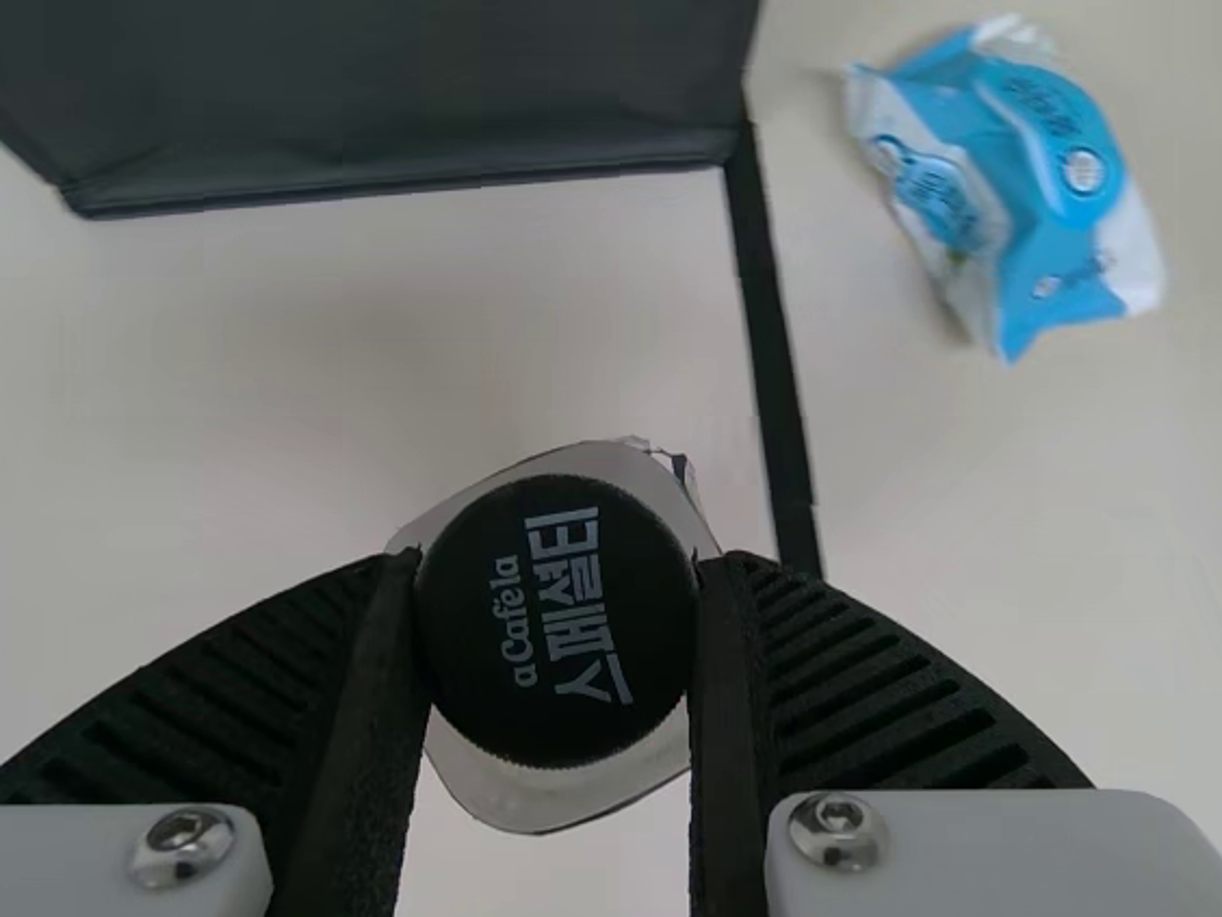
> Suppose the gripper picks items starting from the bottom of the frame and working up. Which of the blue-white packet @ (1021, 211) or the black strip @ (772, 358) does it pick first?
the black strip
> An arrow drawn on the photo from the blue-white packet @ (1021, 211) to the black strip points which way horizontally, right or left?
left
> Would pulling the black strip toward the blue-white packet @ (1021, 211) mean dragging it to the right in the image?
yes
> If the photo were rotated 90 degrees clockwise, which would be further right: the blue-white packet @ (1021, 211) or the black strip?
the blue-white packet
